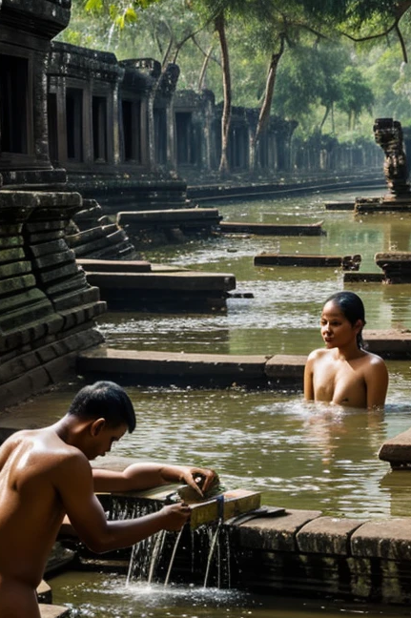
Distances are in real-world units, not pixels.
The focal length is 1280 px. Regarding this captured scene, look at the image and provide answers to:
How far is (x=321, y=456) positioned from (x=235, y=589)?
6.34 feet

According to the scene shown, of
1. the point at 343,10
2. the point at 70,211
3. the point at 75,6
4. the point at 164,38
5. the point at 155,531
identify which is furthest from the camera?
the point at 164,38

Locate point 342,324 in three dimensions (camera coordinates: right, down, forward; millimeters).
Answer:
(850, 98, 7931)

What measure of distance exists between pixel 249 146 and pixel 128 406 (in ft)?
176

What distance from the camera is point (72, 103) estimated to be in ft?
85.3

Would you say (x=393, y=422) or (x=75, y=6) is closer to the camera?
(x=393, y=422)

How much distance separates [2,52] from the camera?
1481 cm

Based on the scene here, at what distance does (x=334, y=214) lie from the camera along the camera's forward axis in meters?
34.7

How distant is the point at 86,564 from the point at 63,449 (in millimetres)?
1694

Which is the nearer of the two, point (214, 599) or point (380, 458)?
point (214, 599)

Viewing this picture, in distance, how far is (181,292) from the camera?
47.2 feet

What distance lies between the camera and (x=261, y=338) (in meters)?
11.8

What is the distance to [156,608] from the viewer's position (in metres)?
4.94

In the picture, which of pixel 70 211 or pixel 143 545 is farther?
pixel 70 211

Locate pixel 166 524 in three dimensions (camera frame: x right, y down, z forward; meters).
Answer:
(-0.13, 0.71, 4.23)

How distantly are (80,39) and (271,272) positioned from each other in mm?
36068

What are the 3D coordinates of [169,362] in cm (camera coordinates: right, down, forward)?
(-27, 41, 964)

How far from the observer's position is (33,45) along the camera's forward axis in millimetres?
15547

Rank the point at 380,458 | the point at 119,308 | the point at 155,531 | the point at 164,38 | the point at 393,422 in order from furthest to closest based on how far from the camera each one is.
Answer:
the point at 164,38 → the point at 119,308 → the point at 393,422 → the point at 380,458 → the point at 155,531

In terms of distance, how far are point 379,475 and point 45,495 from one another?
115 inches

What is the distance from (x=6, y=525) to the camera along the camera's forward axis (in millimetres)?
4045

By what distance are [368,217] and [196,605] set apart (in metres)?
27.2

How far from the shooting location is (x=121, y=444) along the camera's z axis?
293 inches
